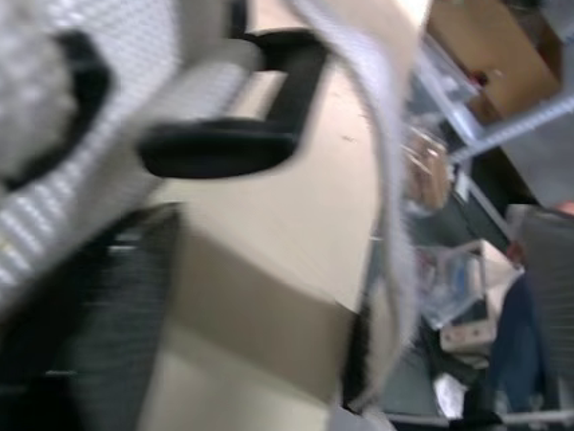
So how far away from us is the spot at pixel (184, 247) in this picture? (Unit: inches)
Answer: 4.3 inches
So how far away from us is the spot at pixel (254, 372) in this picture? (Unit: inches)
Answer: 4.5 inches
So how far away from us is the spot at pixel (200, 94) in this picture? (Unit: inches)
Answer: 3.3 inches
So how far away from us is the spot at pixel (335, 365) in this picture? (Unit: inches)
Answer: 5.2 inches
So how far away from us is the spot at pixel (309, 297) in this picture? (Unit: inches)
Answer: 5.3 inches
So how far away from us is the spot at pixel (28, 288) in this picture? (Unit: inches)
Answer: 2.8 inches
